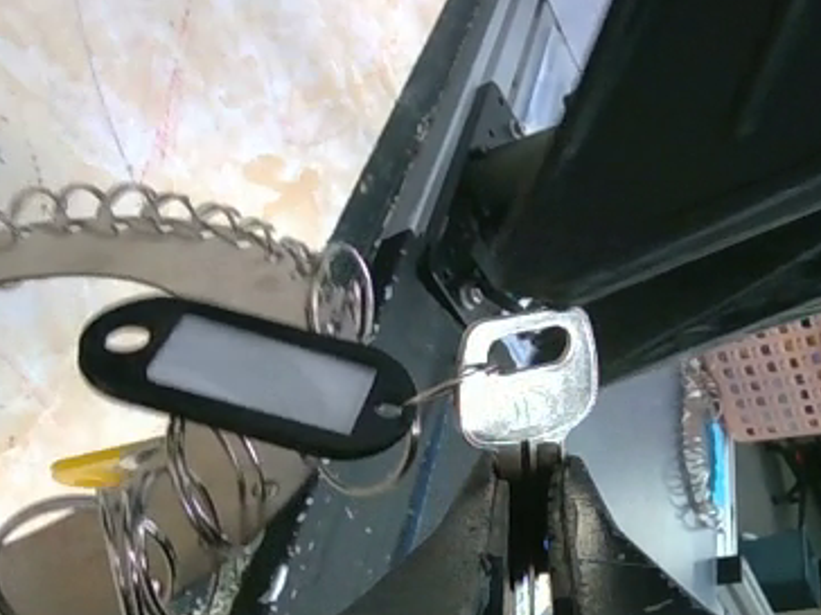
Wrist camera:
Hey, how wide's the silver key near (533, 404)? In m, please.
About 0.020 meters, judging by the image.
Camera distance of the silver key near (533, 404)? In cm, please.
Depth: 12.8 centimeters.
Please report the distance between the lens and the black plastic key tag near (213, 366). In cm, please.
The depth is 12.6 centimeters.
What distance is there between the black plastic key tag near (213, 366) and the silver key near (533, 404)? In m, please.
I get 0.046 meters.
